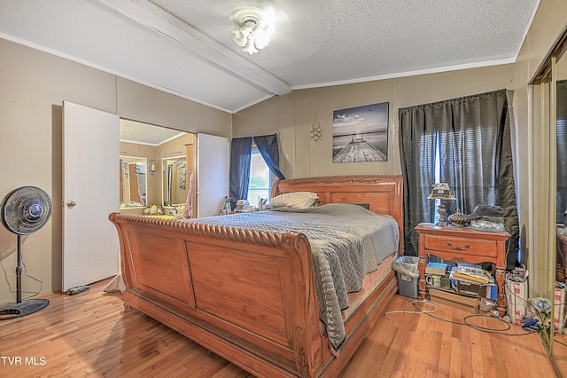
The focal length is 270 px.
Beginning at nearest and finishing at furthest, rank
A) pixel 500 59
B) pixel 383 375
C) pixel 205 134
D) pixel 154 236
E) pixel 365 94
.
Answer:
pixel 383 375 < pixel 154 236 < pixel 500 59 < pixel 365 94 < pixel 205 134

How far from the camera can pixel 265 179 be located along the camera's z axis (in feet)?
15.9

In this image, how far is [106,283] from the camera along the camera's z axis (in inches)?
127

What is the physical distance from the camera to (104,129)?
10.9 ft

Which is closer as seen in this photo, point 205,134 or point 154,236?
point 154,236

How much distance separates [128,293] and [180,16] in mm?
2566

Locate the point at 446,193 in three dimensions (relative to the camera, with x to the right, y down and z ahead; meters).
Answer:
(1.61, 0.05, 2.65)

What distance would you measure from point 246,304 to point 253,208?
10.1 feet

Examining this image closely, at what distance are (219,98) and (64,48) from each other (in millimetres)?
2111

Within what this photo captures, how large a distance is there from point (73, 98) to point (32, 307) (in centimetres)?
225

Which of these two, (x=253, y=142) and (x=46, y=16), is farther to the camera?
(x=253, y=142)

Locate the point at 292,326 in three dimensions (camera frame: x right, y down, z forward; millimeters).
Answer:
(47, 695, 1355)

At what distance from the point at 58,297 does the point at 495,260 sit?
420 cm

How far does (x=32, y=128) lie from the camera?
9.29 feet

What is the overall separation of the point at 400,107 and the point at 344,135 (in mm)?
789

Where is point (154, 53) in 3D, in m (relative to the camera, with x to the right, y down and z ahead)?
(-1.51, -1.58, 3.15)

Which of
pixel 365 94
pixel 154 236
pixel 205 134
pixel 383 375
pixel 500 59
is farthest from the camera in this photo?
pixel 205 134

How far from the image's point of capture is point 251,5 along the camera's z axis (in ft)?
7.39

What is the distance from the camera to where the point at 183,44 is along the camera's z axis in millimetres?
2863

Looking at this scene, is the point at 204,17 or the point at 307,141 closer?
the point at 204,17

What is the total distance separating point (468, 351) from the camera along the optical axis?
1.79m

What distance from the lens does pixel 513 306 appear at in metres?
2.15

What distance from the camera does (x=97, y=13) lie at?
2459 millimetres
